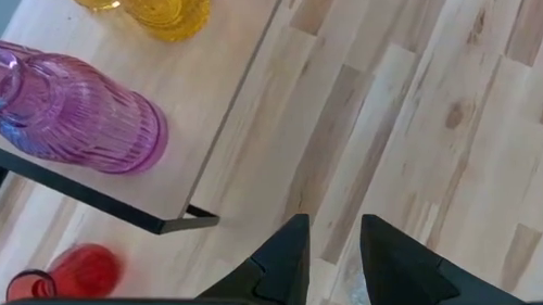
Question: Ranking the objects by how close they appear to the image's bottom edge, closest first, does the red vase located at (84, 274) rank above the ribbed pink vase located at (74, 121)?
Answer: yes

Question: With y measured downward from the top of the image, whose center has the lower y number, the ribbed pink vase located at (74, 121) or the red vase located at (84, 274)?
Answer: the ribbed pink vase

Question: A helper must lay a rope straight from the camera to one object. Which requires the longest rope, the red vase located at (84, 274) or the ribbed pink vase located at (74, 121)?
Answer: the red vase

Question: In a depth visualization where nearer surfaces are drawn brighter, which would appear darker, the ribbed pink vase located at (74, 121) or the red vase located at (84, 274)?
Answer: the red vase

Question: If the camera image were accidentally flipped horizontally twice, which side of the gripper would the ribbed pink vase located at (74, 121) be on, right or left?
Answer: left

